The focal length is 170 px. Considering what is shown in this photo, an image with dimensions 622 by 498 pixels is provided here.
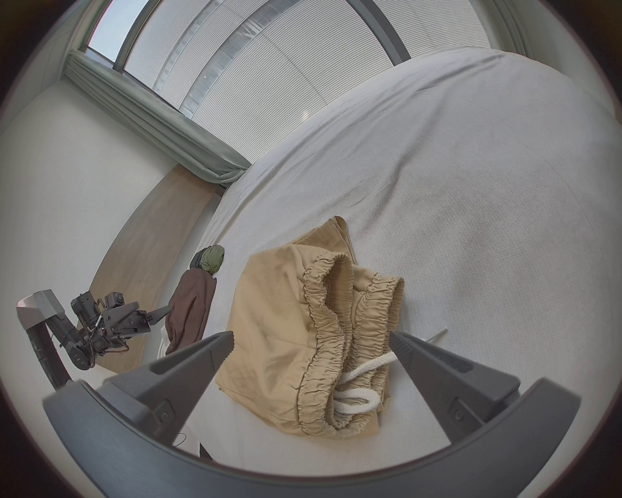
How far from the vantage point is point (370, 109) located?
386 millimetres

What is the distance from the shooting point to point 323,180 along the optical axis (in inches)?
13.16

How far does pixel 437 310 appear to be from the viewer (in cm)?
11.5

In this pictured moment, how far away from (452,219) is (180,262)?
124.9 centimetres

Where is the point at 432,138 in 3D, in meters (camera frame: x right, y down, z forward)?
(0.190, -0.171, 0.194)

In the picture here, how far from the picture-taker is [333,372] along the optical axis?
11.0 cm

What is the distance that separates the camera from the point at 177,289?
0.52 m

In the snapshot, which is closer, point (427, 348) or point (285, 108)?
point (427, 348)

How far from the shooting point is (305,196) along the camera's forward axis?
0.35m

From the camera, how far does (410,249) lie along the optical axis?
0.15m

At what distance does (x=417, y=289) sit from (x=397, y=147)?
0.24 meters

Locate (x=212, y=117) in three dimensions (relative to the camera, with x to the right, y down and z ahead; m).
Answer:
(-0.718, -0.969, 0.925)

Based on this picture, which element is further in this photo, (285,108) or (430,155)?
(285,108)

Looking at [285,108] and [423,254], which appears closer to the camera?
[423,254]

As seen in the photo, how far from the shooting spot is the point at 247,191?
0.75 meters

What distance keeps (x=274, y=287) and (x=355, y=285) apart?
11.0cm

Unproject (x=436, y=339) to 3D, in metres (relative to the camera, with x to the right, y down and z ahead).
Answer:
(0.101, 0.072, 0.104)

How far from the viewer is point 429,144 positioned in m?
0.20

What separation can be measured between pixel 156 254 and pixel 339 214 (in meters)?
1.09

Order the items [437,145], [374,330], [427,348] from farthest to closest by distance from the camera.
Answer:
[437,145] → [374,330] → [427,348]

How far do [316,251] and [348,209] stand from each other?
0.10 m

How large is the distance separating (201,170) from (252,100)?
633 mm

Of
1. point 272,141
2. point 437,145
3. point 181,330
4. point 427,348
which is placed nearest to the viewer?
point 427,348
